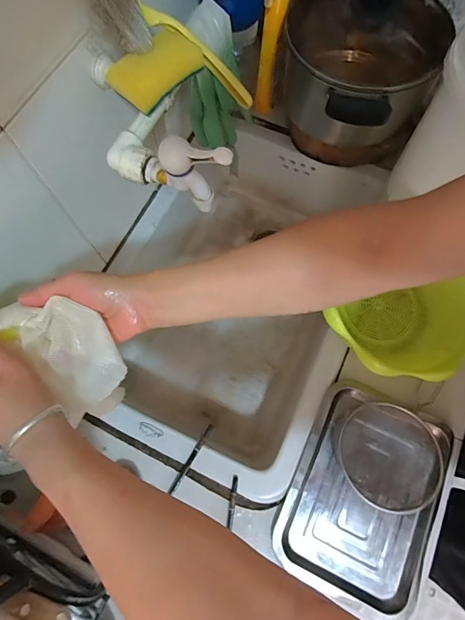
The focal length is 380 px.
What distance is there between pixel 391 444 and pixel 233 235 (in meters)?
0.518

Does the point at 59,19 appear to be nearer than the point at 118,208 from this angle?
Yes

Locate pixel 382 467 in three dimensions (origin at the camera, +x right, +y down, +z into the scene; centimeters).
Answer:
(20.4, 21.4, 52.2)

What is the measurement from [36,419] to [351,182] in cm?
63.4

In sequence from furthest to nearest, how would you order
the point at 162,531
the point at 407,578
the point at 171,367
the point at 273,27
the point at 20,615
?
the point at 171,367
the point at 273,27
the point at 407,578
the point at 20,615
the point at 162,531

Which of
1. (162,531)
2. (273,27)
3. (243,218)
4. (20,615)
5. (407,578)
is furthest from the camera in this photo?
(243,218)

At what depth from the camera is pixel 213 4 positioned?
0.434 metres

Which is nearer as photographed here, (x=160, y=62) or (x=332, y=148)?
(x=160, y=62)

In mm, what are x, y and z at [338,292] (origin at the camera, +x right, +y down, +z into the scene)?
(92, -15, 327)

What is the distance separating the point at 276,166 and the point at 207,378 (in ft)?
1.443

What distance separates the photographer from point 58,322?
1.191ft

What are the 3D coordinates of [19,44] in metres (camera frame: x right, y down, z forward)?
(-0.221, -0.277, 0.380)

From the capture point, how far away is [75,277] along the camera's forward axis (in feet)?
1.164

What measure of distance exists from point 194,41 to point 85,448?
42.7 cm

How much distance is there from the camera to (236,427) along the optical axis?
0.708 m

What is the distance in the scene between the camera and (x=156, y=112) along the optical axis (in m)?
0.408

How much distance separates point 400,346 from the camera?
1.868 feet

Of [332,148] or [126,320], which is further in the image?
[332,148]

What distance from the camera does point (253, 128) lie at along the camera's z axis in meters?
0.689

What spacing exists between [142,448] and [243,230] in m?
0.507

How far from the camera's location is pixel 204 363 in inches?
29.47

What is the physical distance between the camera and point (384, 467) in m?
0.523

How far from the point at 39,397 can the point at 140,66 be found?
13.53 inches
